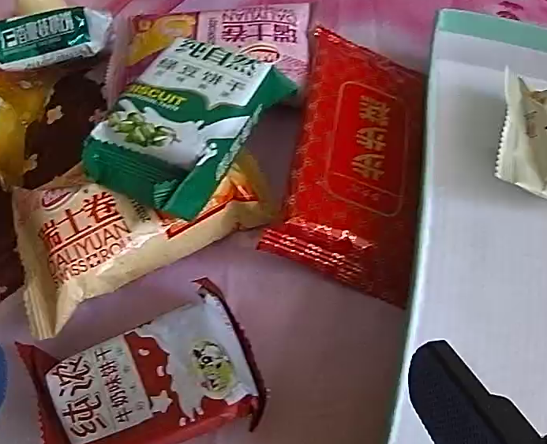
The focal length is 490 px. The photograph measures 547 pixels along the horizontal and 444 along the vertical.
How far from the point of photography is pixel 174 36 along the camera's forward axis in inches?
8.10

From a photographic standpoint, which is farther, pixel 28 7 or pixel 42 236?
pixel 28 7

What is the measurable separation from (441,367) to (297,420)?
75mm

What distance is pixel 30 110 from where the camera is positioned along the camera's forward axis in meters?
0.203

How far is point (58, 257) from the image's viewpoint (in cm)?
15.7

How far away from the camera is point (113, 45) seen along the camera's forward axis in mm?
227

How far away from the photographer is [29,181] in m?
0.214

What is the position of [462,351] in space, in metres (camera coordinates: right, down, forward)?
(0.069, 0.046, 0.161)

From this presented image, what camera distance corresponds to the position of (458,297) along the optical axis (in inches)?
6.69

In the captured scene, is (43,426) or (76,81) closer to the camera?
(43,426)

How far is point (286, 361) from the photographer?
0.548 feet

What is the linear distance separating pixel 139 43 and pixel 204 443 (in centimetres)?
17.4

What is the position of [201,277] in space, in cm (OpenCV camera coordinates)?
(-2.7, 2.1, 18.5)

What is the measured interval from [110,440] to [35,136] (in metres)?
0.164

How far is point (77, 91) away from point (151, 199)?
4.83 inches

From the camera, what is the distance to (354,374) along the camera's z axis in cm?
16.3

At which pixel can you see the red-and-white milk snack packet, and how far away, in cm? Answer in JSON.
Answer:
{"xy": [144, 389], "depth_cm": 14.3}

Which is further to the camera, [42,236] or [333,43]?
[333,43]
